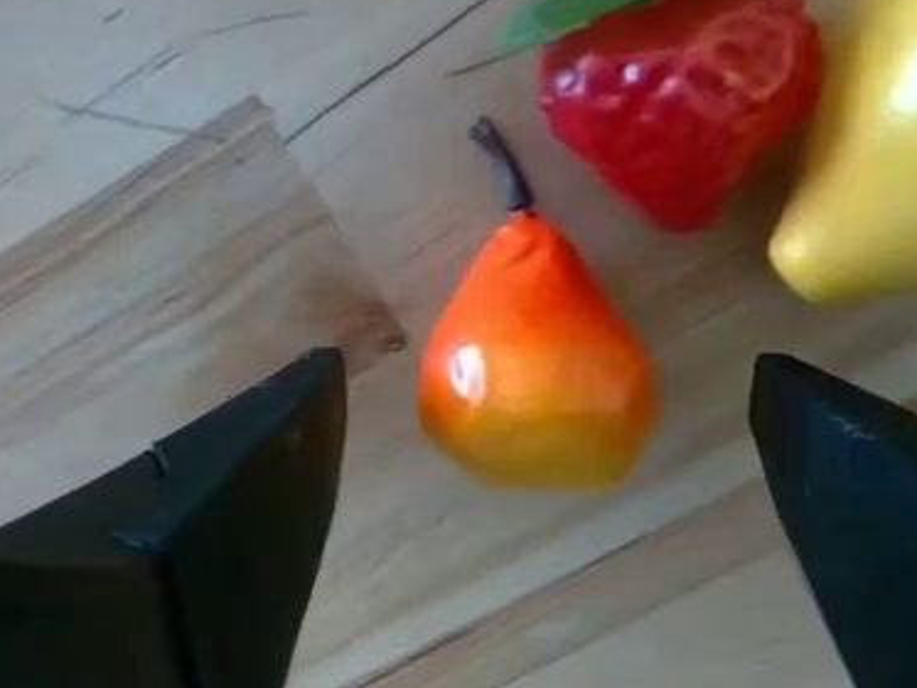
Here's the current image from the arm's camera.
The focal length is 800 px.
> If my eyes are on the strawberry near (677, 38) and I'm where the camera is, should I glance right or left to spot the small orange-red toy pear near (534, 394)?
(a) left (b) right
a
> Suppose the strawberry near (677, 38) gets towed away from the small orange-red toy pear near (534, 394). Which side of the strawberry near (677, 38) is at the front, right or left?
(a) left (b) right
b
